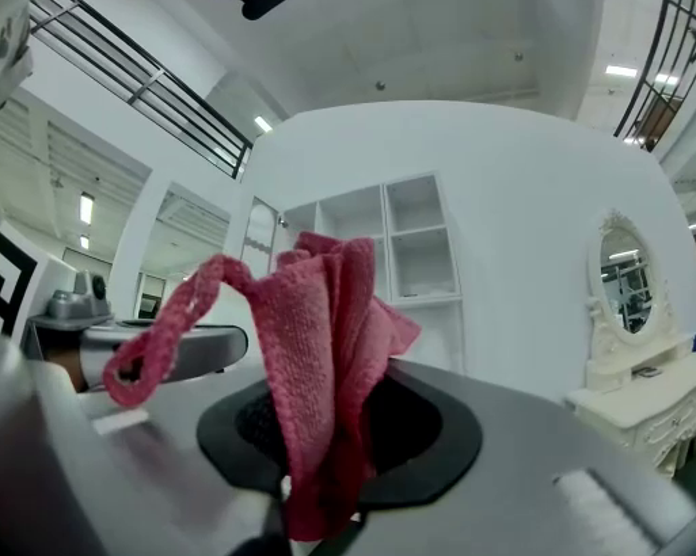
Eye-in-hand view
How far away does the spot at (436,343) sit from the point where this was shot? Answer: 78.1 cm
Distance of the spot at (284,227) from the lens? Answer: 126.1 cm
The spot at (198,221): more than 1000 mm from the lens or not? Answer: yes
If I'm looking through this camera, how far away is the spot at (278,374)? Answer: 6.8 cm
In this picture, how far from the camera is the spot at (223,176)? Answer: 196.3 cm
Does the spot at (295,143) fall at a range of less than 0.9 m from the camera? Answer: no
